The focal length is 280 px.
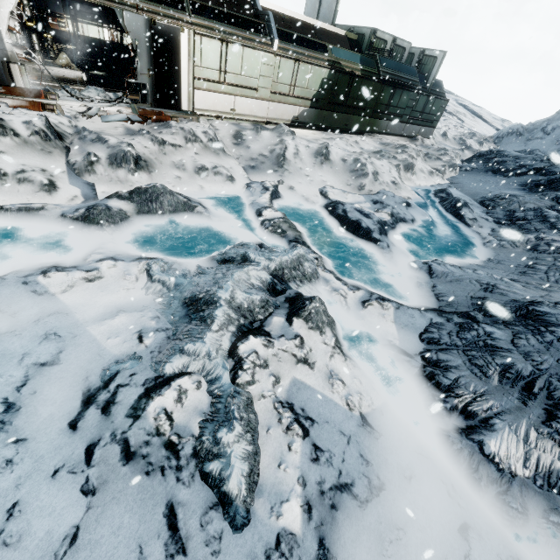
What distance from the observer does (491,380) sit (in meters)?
4.52

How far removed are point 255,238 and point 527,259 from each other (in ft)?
28.5

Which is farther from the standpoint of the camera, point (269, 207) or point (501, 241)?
point (501, 241)

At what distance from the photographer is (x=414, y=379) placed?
4.81 m

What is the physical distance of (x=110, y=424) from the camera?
10.2 feet

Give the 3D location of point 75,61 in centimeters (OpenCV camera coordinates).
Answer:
(-1108, -1184, 1519)

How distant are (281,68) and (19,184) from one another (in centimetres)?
1158

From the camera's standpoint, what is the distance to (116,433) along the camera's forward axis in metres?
3.02

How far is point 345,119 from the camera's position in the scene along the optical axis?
16.3 meters

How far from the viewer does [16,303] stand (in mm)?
4289

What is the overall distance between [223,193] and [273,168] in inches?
108

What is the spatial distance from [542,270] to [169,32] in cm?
1457

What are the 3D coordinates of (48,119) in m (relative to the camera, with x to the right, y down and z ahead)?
(-6.39, -4.43, 7.73)

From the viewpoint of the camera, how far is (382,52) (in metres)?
17.0

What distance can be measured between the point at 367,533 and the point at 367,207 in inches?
361

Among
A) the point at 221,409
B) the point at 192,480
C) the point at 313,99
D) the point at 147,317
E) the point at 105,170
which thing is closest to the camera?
the point at 192,480

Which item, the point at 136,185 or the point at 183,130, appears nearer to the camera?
the point at 136,185

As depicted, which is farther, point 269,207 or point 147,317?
point 269,207

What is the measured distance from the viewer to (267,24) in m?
12.5

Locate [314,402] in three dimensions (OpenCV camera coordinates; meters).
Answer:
(0.48, 1.70, 3.87)

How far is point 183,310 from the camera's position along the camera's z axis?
4.67 meters

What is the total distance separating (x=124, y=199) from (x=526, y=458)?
9038 mm

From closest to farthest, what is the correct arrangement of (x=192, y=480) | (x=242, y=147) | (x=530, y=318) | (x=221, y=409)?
1. (x=192, y=480)
2. (x=221, y=409)
3. (x=530, y=318)
4. (x=242, y=147)
